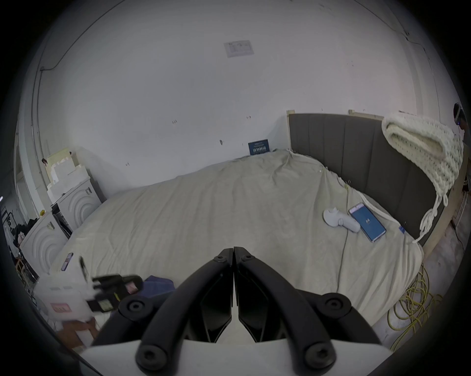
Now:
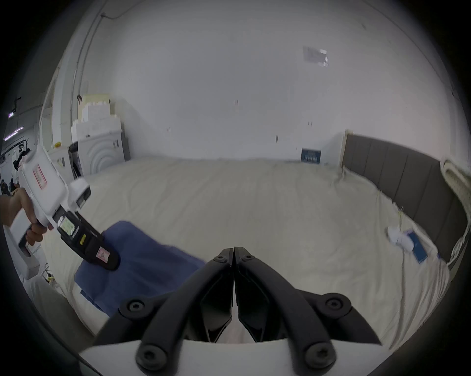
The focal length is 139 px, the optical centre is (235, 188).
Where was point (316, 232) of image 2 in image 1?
[241, 235]
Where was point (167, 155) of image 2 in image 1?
[134, 186]
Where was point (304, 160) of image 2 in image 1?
[253, 153]
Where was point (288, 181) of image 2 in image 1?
[228, 186]
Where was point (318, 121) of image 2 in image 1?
[256, 112]
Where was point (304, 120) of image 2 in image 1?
[242, 115]
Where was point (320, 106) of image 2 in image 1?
[254, 96]
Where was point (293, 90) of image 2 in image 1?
[223, 91]
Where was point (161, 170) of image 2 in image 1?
[130, 207]
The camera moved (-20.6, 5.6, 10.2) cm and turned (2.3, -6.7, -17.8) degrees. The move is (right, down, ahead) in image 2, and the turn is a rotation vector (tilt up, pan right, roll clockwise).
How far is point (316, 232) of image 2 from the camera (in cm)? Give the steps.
Same point in image 1: (241, 235)
Lens distortion: too large to triangulate
Estimated depth ≈ 33.1 cm
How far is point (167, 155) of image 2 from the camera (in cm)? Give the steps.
Same point in image 1: (134, 186)
Lens distortion: too large to triangulate
Estimated depth ≈ 125.6 cm
